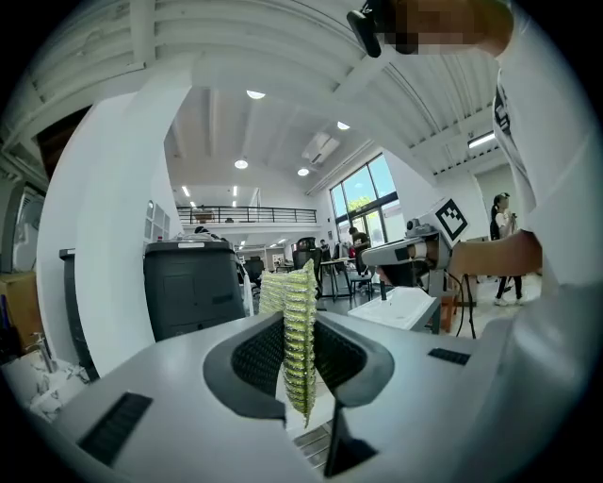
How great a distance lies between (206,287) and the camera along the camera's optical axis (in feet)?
2.102

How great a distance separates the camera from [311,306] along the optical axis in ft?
0.314

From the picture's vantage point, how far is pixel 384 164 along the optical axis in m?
4.177

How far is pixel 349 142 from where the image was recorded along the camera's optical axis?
178.85 inches

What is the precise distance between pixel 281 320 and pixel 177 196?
662.0 cm

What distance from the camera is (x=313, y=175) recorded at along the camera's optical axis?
664.9 centimetres

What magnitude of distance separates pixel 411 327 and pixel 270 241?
6.230 m

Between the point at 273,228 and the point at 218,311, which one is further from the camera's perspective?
the point at 273,228

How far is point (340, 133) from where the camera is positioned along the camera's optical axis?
4303 mm

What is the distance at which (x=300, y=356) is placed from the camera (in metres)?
0.088

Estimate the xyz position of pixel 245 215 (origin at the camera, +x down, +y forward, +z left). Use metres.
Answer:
(-1.125, 5.736, 2.222)

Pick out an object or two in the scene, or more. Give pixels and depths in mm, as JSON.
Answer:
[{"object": "dark grey cabinet", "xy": [193, 292], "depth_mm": 592}]

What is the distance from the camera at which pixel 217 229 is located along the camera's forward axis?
5028 millimetres

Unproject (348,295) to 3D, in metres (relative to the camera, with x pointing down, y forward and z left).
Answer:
(1.017, 2.498, -0.949)

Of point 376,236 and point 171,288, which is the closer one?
point 171,288

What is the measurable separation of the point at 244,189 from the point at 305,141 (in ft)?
10.423

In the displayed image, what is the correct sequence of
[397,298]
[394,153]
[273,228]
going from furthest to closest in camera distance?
[273,228], [394,153], [397,298]

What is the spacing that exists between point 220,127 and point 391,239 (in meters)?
6.906
